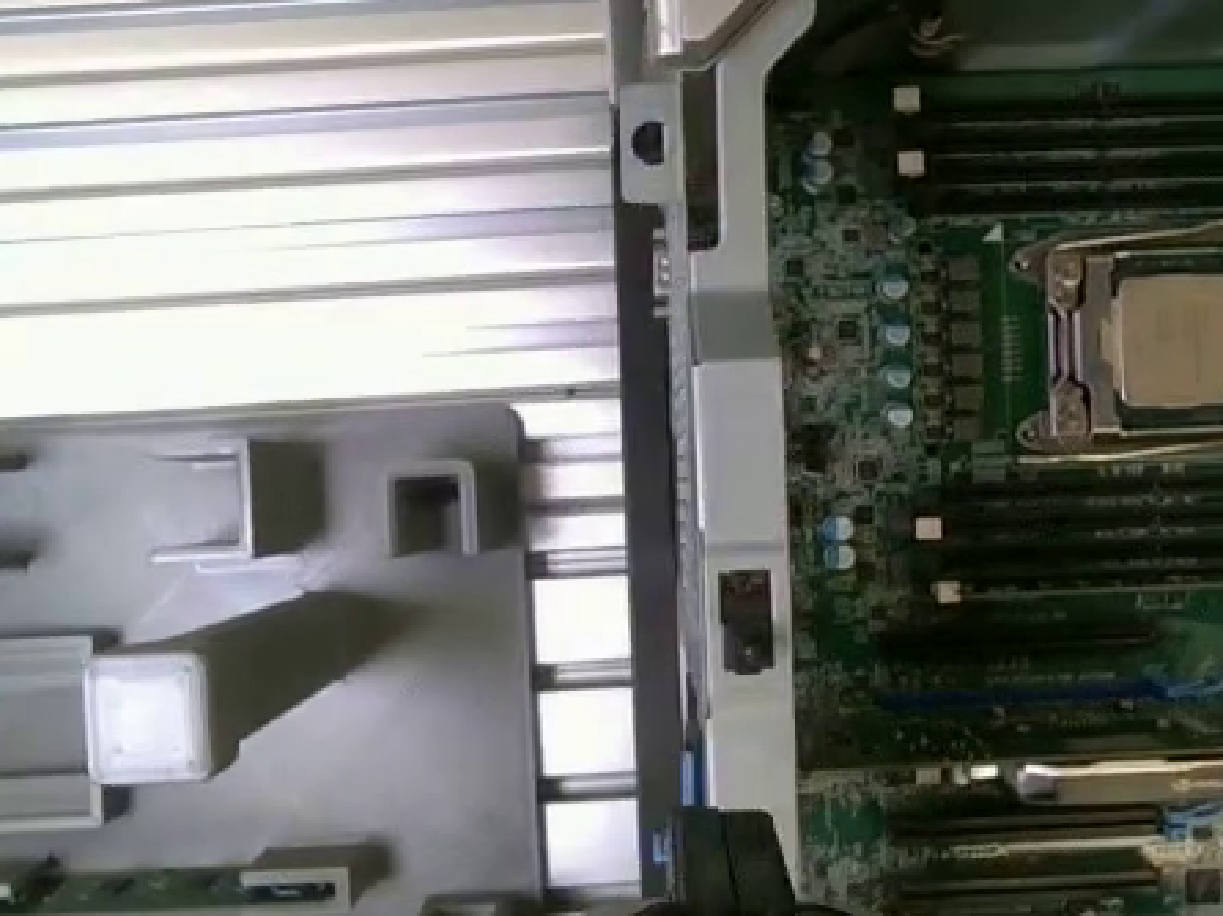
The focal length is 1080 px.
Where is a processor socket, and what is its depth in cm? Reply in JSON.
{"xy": [1169, 338], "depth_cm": 34.9}
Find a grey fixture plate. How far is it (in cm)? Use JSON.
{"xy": [396, 695], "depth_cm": 37.0}
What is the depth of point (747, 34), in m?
0.221
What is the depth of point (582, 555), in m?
0.377
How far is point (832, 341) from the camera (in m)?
0.356
